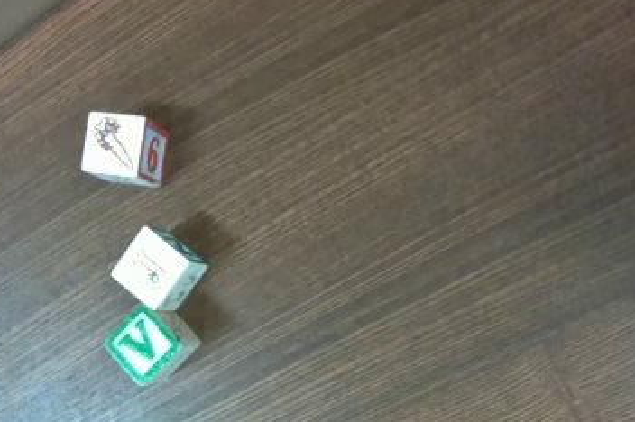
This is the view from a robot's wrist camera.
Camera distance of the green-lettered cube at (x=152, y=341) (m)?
0.28 m.
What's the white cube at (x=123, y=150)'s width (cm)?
Approximately 4 cm.
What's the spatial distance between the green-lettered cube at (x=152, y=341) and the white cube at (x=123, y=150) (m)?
Approximately 0.09 m.
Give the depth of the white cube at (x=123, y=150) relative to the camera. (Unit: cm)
About 28 cm.
